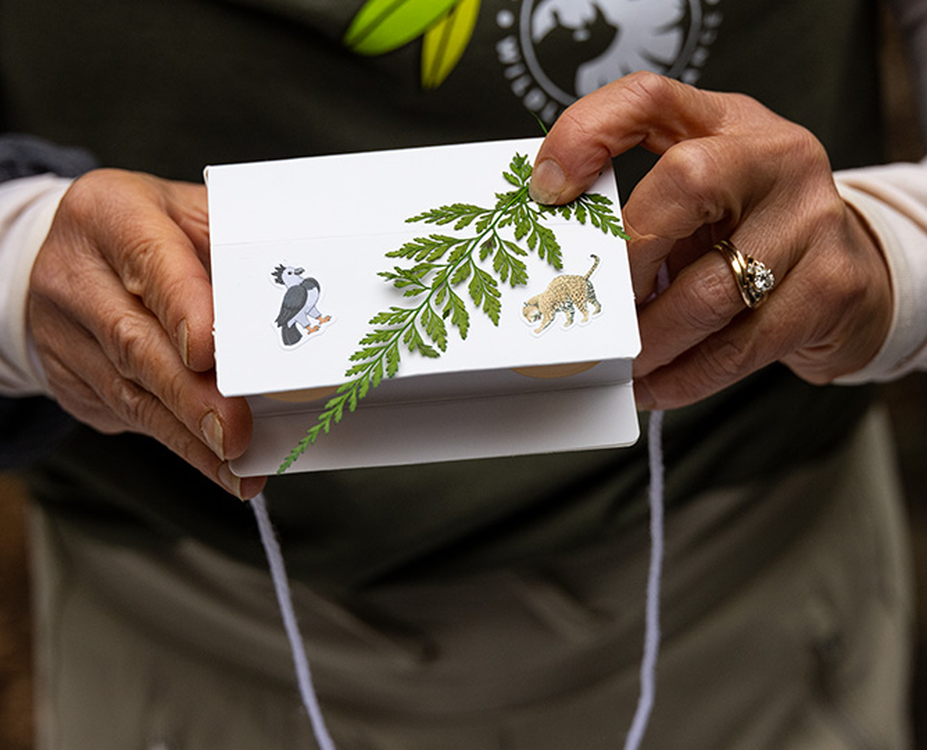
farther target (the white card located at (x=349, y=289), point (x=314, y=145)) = point (x=314, y=145)
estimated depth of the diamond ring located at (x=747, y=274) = 341 mm
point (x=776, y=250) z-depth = 347 mm
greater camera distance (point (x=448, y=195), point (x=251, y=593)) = point (x=251, y=593)
